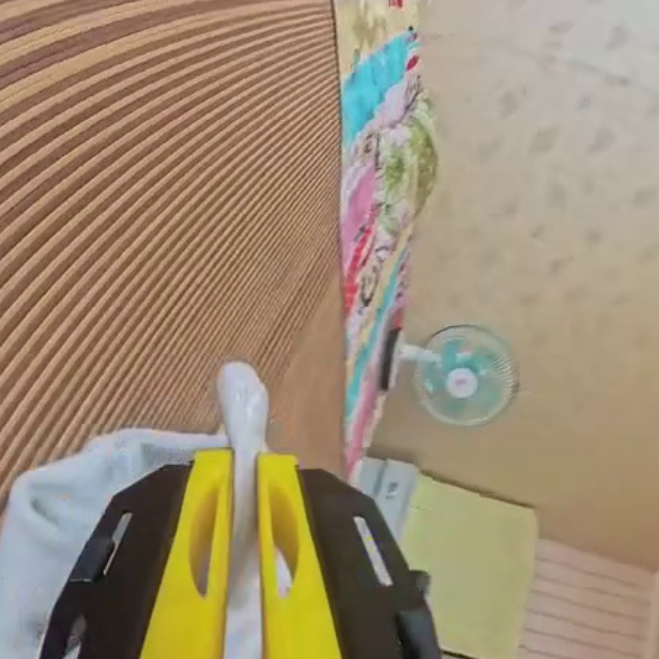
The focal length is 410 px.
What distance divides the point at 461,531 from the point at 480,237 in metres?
1.732

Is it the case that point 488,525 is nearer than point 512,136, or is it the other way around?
point 512,136

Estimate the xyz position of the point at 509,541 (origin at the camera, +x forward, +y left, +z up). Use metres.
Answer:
(2.207, -1.166, -1.201)

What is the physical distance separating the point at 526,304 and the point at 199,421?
58.50 inches

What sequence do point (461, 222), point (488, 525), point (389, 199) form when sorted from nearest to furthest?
point (389, 199) → point (461, 222) → point (488, 525)

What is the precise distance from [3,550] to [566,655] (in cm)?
323.8

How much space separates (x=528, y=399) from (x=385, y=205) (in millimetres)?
1333

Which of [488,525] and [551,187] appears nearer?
[551,187]

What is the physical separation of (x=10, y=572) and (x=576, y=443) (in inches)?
91.26

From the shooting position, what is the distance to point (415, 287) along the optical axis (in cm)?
164.4

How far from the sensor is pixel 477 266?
4.907 feet

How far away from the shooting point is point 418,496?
237.9 cm

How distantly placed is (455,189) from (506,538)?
6.625 ft

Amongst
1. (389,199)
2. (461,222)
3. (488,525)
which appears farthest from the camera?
(488,525)

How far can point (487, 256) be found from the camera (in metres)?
1.455

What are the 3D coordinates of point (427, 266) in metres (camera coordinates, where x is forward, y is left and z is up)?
(1.560, -0.362, 0.242)

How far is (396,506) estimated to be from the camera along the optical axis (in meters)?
2.239

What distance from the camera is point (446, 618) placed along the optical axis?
1.893 meters

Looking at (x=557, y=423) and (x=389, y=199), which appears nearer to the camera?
(x=389, y=199)

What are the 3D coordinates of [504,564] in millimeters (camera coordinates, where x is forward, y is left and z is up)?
(2111, -1125, -1310)

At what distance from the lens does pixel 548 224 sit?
1289mm

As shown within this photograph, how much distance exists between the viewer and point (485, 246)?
4.679 feet

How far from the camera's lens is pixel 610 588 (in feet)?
7.443
